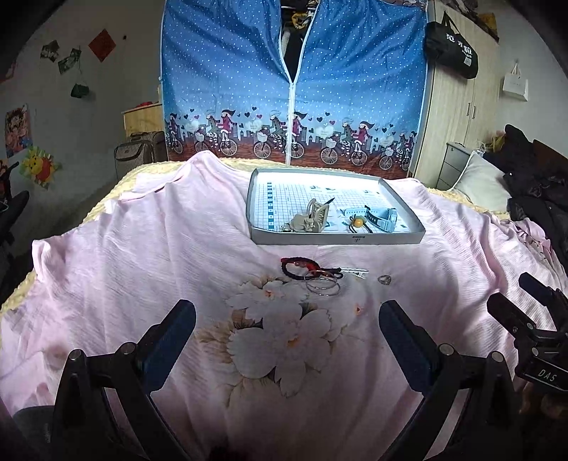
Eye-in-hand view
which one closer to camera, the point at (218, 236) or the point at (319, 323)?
point at (319, 323)

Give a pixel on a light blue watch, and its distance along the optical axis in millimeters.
(378, 215), 434 mm

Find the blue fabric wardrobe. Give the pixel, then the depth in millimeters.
(291, 82), 883 mm

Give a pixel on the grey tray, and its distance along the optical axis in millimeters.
(337, 238), 354 mm

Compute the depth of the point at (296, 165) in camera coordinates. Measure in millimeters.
1163

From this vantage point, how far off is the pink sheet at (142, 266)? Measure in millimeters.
245

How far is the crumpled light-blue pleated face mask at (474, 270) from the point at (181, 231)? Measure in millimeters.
no crumpled light-blue pleated face mask in this image

